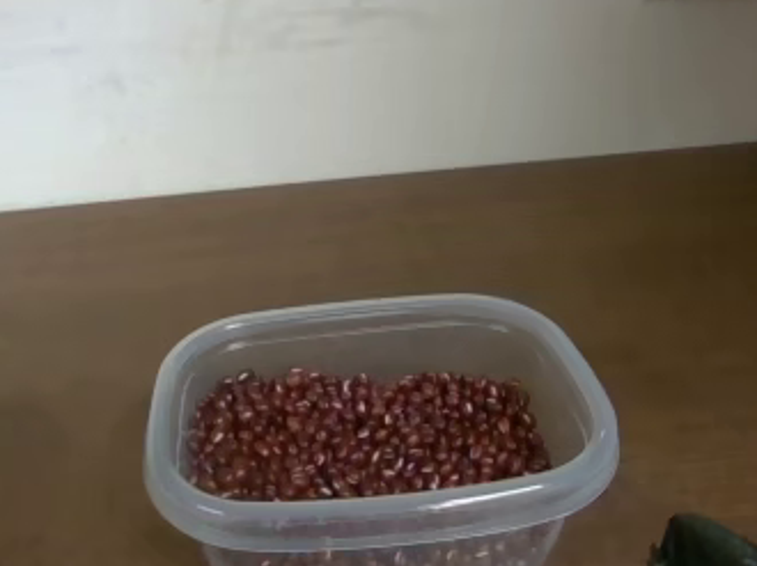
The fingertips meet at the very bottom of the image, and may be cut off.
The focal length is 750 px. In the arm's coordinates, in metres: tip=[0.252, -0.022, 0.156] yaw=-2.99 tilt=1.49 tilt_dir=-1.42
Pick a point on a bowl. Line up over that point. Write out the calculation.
Bowl: pixel (331, 557)
Going straight down, the gripper lands: below the picture
Gap right in the picture ≈ 0.000 m
Gap up in the picture ≈ 0.099 m
Picture right, in the arm's axes = (cos(yaw), sin(yaw)) = (cos(-2.99), sin(-2.99)) = (-0.989, -0.151)
Picture up, in the arm's axes = (-sin(yaw), cos(yaw)) = (0.151, -0.989)
Move = gap right · picture right + gap up · picture up = 0.000 · (-0.989, -0.151) + 0.099 · (0.151, -0.989) = (0.015, -0.098) m
Goal = tip + move = (0.252, -0.022) + (0.015, -0.098) = (0.267, -0.120) m
Length of the move = √(0.015² + (-0.098)²) = 0.099 m
Lined up before the move (within 0.02 m)? 0.099 ≥ 0.02, so no
